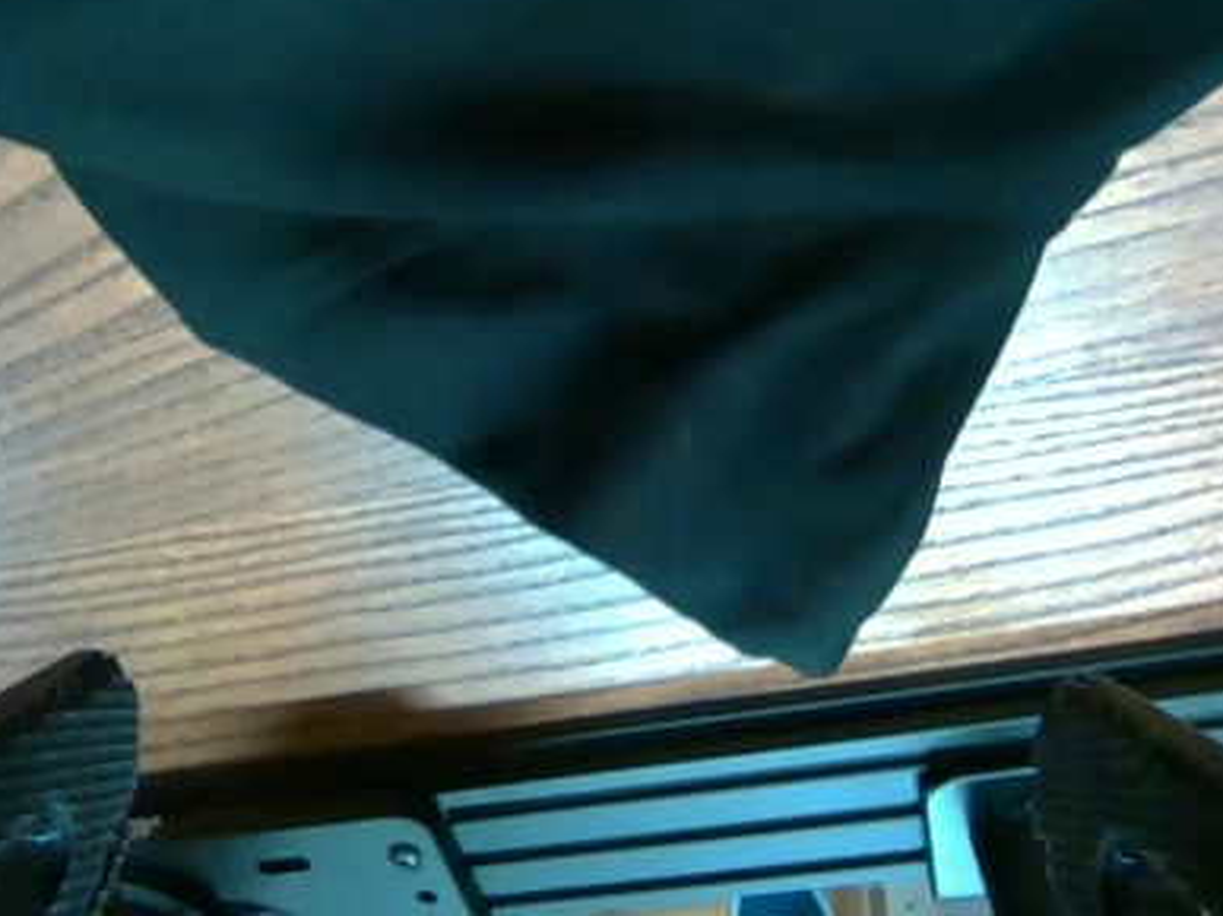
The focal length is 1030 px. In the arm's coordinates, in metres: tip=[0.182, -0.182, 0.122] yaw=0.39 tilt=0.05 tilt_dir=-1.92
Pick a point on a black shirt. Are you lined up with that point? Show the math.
Black shirt: at (622, 251)
Going straight down, the gripper lands at: (613, 217)
Error right in the image: about 0.002 m
Error up in the image: about -0.009 m
Image right, in the arm's axes = (cos(yaw), sin(yaw)) = (cos(0.39), sin(0.39)) = (0.925, 0.380)
Image up, in the arm's axes = (-sin(yaw), cos(yaw)) = (-0.380, 0.925)
Move = error right * image right + error up * image up = 0.002 * (0.925, 0.380) + (-0.009) * (-0.380, 0.925) = (0.005, -0.008) m
New position = tip + move = (0.182, -0.182) + (0.005, -0.008) = (0.187, -0.190) m
Distance to move = sqrt(0.005^2 + (-0.008)^2) = 0.009 m
Lined up (within 0.02 m)? 0.009 < 0.02, so yes
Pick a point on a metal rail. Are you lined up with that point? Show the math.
Metal rail: at (847, 806)
Going straight down, the gripper lands at: (613, 217)
Error right in the image: about 0.065 m
Error up in the image: about -0.162 m
Image right, in the arm's axes = (cos(yaw), sin(yaw)) = (cos(0.39), sin(0.39)) = (0.925, 0.380)
Image up, in the arm's axes = (-sin(yaw), cos(yaw)) = (-0.380, 0.925)
Move = error right * image right + error up * image up = 0.065 * (0.925, 0.380) + (-0.162) * (-0.380, 0.925) = (0.122, -0.125) m
New position = tip + move = (0.182, -0.182) + (0.122, -0.125) = (0.304, -0.307) m
Distance to move = sqrt(0.122^2 + (-0.125)^2) = 0.175 m
Lined up (within 0.02 m)? 0.175 >= 0.02, so no
